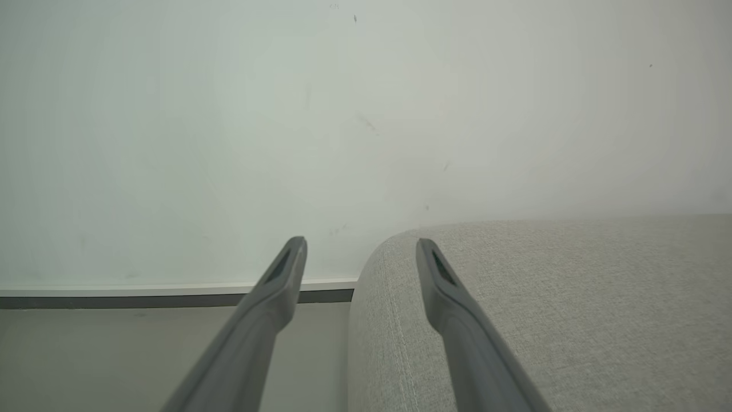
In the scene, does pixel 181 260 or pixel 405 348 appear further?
pixel 181 260

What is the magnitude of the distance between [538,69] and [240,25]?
1.689 ft

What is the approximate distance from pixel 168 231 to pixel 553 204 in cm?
85.9

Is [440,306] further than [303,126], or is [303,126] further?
[303,126]

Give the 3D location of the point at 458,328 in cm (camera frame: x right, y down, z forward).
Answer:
(2.5, 2.7, 7.5)

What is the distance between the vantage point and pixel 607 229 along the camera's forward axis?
1.034 feet

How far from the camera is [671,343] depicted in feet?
0.573

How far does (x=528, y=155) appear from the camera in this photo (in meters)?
0.564

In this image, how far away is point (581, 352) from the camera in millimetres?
181

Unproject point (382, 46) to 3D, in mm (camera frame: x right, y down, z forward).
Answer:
(29, -307, 459)

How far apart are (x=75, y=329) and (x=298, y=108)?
2.385 feet

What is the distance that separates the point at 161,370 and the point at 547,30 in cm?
95.8

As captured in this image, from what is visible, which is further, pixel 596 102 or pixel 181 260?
pixel 181 260

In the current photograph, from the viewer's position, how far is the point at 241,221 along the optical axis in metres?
0.600

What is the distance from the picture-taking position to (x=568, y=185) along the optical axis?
1.976 ft

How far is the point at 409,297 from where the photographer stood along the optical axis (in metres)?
0.261

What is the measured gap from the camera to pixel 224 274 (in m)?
0.666

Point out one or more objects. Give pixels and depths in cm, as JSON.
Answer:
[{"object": "baseboard", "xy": [143, 289], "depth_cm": 65.8}, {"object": "pale wall", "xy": [286, 114], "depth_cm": 50.3}, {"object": "seat", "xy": [542, 297], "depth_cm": 22.6}]
